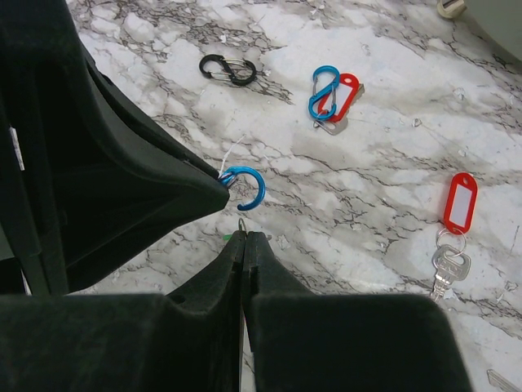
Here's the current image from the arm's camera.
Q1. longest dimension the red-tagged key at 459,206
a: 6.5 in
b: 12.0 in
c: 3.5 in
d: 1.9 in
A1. d

